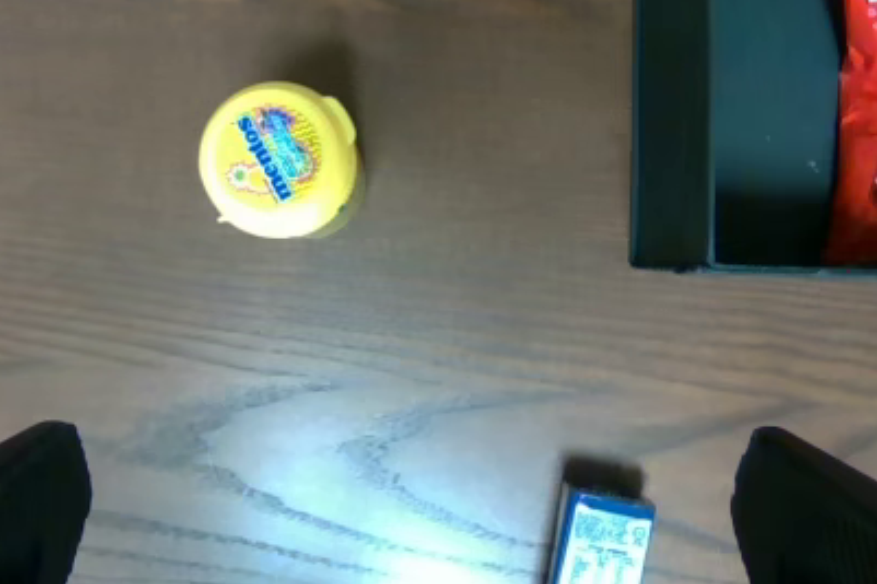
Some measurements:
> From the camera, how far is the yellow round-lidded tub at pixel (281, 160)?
About 25.0 centimeters
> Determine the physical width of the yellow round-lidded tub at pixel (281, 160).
About 5.7 centimeters
